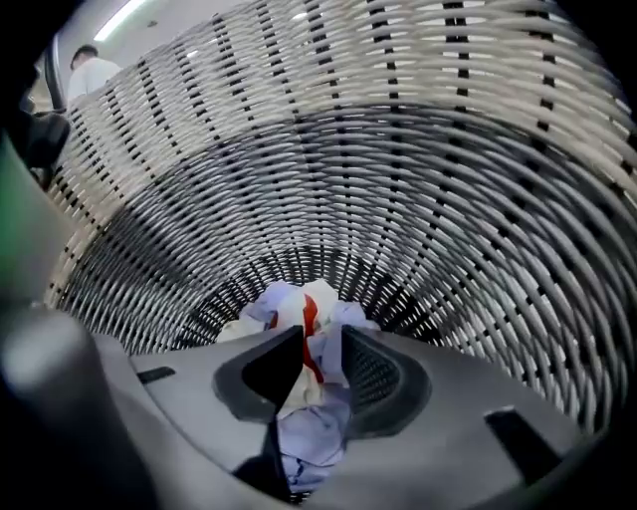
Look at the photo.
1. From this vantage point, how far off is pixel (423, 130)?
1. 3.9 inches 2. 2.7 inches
2
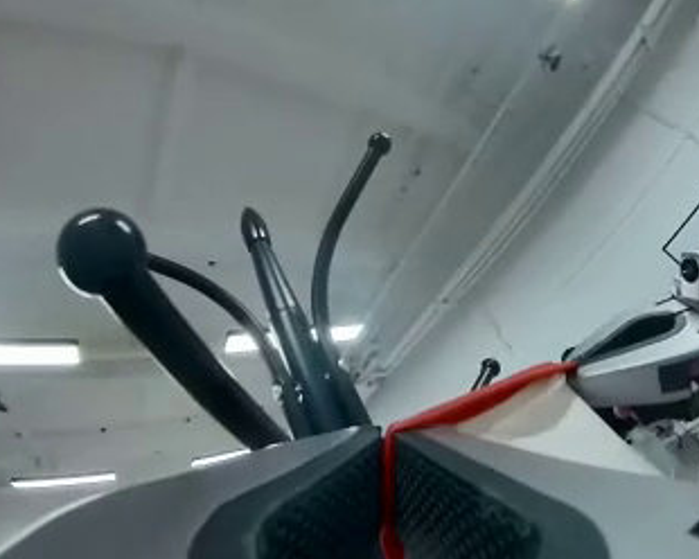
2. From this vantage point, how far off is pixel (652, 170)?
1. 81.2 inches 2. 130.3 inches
1
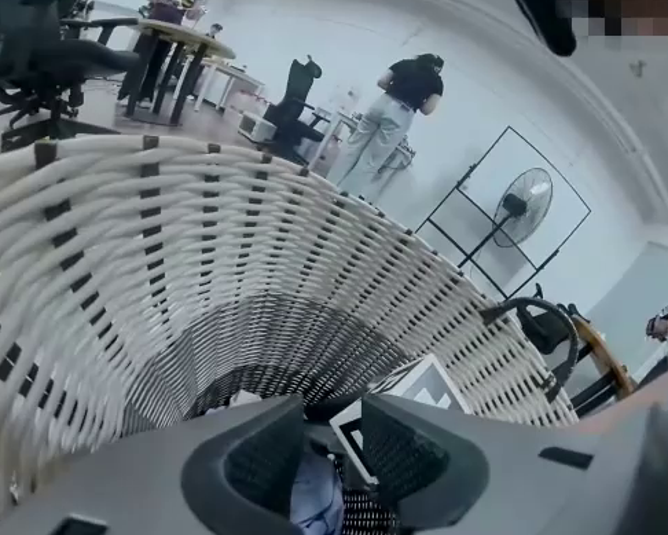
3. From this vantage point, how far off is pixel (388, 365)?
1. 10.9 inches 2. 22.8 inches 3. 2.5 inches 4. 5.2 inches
1
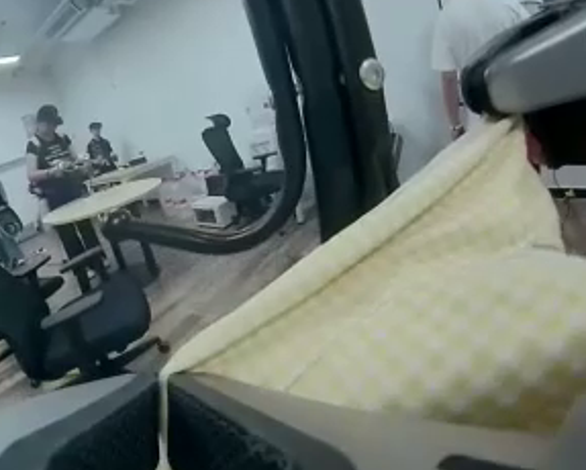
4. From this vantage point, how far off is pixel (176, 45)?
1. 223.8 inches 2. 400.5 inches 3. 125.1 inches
3
